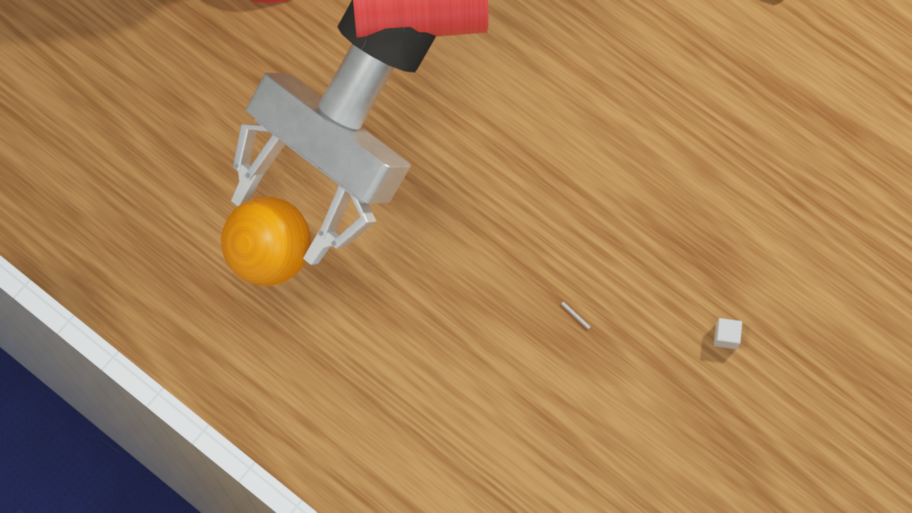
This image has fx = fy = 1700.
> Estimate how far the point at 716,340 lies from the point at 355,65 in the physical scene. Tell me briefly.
About 49 cm.
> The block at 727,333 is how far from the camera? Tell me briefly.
Somewhere near 168 cm.
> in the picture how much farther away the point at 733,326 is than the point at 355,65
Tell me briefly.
Estimated 25 cm.
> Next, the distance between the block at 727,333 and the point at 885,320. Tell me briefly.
Somewhere around 17 cm.
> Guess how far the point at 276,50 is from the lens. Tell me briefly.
About 180 cm.
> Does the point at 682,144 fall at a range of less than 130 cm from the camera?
nope
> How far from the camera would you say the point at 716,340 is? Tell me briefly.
Estimated at 169 cm.
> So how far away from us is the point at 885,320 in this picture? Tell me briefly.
Roughly 171 cm from the viewpoint.
